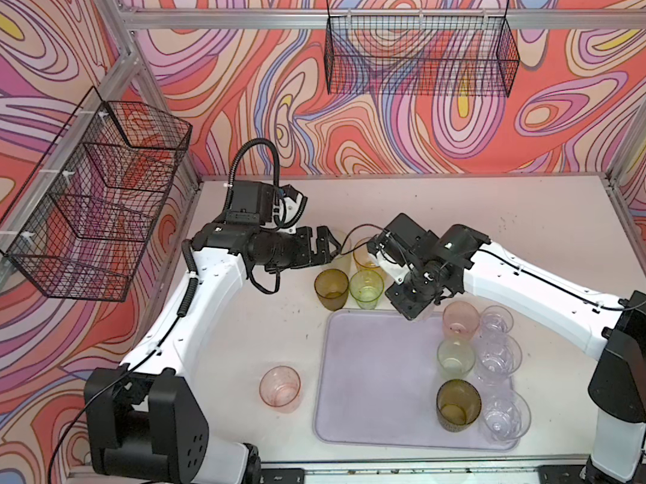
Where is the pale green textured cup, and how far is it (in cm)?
(455, 358), 89.5 cm
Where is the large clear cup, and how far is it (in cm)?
(507, 416), 82.3 cm
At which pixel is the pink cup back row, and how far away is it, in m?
(461, 318), 0.923 m
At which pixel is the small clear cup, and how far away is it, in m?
(499, 319), 0.908 m
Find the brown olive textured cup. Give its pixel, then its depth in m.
(458, 403), 0.834 m
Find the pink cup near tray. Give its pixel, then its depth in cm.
(281, 386), 86.2 cm
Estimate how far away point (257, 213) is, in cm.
64.4
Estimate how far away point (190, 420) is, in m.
0.441
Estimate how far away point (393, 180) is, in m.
1.254
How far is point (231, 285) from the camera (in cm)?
55.7
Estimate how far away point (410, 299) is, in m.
0.732
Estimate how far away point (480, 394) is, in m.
0.761
